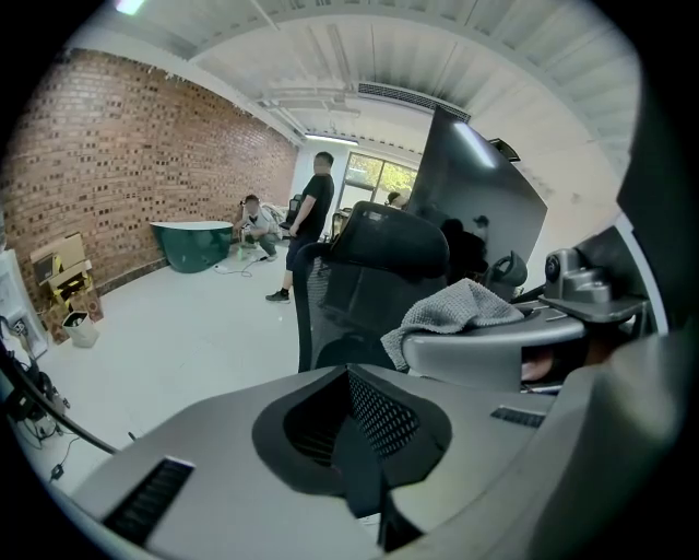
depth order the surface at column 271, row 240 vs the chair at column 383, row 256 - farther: surface at column 271, row 240
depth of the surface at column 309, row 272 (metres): 0.4
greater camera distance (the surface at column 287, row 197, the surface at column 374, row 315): surface at column 287, row 197
